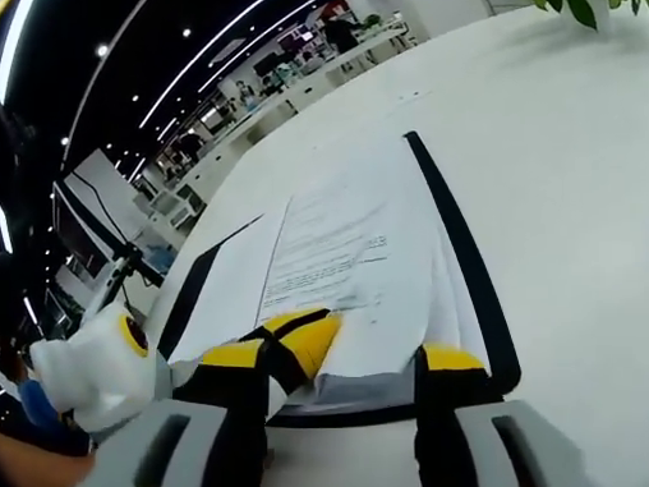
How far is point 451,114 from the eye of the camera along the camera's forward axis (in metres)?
0.299

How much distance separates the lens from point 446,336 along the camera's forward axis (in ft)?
0.425

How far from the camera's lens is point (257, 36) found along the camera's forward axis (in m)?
4.856

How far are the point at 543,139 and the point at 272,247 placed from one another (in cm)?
32.2

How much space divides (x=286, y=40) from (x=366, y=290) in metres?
5.306

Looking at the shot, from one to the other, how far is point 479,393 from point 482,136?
10.26 inches

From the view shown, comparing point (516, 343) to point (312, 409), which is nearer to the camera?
point (516, 343)

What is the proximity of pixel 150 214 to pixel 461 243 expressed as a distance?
4094mm

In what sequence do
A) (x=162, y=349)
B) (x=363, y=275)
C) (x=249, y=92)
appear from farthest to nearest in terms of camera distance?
(x=249, y=92) → (x=162, y=349) → (x=363, y=275)

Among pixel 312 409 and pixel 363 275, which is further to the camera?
pixel 363 275

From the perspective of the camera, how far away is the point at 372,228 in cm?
23.4

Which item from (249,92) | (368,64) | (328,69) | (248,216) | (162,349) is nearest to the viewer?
(162,349)

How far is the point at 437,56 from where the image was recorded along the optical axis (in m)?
0.529

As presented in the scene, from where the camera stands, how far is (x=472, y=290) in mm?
146

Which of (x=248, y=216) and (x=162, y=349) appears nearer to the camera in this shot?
(x=162, y=349)

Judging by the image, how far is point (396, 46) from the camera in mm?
3676

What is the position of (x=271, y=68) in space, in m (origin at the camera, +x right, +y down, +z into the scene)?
(-1.152, -3.634, 4.722)

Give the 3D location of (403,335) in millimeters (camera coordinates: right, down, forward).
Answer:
(44, 53, 144)

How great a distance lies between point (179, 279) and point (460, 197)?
56.0 cm

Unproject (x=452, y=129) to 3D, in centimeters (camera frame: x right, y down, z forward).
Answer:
(15.2, -13.4, 27.5)

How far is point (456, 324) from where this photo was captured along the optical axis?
0.132 meters

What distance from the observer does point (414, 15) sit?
5.849ft

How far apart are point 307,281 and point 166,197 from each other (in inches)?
132.89
